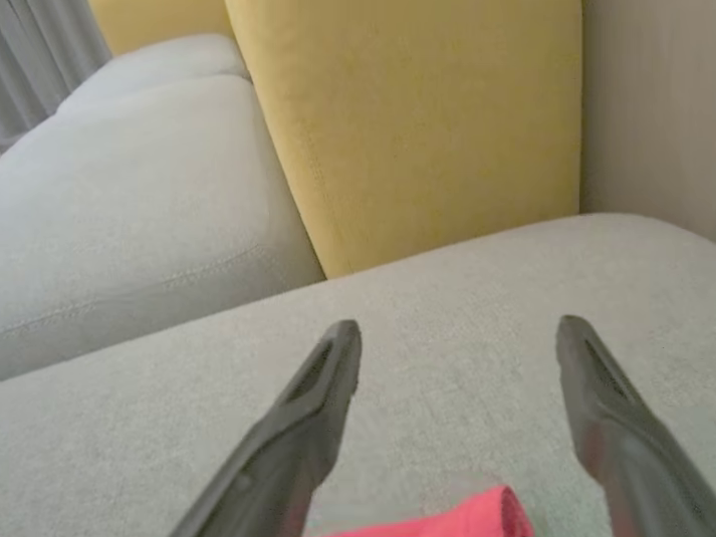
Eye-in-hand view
Operator: When you look at this picture and think about how far things are from the camera, which would you say is nearer, the point at (418, 315) or the point at (464, 530)?
Robot: the point at (464, 530)
Operator: what depth is the point at (344, 221) at
[centimeters] No need to be exact.
Robot: 51 cm
Operator: Distance from the point at (106, 321) to the point at (344, 221)? [centimeters] No need to be exact.
Robot: 26 cm
Operator: the point at (257, 525) or the point at (106, 321) nearer to camera
Robot: the point at (257, 525)
Operator: closest to cam between the point at (505, 91) and the point at (15, 384)?
Robot: the point at (15, 384)
Operator: What's the straight distance from the point at (418, 315) over to the point at (464, 530)? [centimeters] No need to be exact.
Robot: 17 cm
